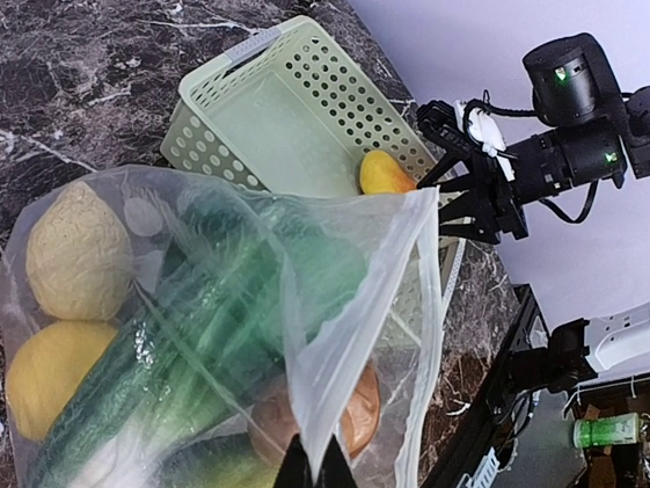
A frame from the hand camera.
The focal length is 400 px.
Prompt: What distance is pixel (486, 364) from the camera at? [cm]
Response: approximately 53.2 cm

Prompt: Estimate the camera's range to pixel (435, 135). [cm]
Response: approximately 29.7 cm

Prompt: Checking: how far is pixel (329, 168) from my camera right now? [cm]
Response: approximately 43.4 cm

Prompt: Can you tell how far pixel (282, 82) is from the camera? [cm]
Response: approximately 42.9 cm

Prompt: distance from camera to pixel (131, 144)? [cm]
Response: approximately 29.6 cm

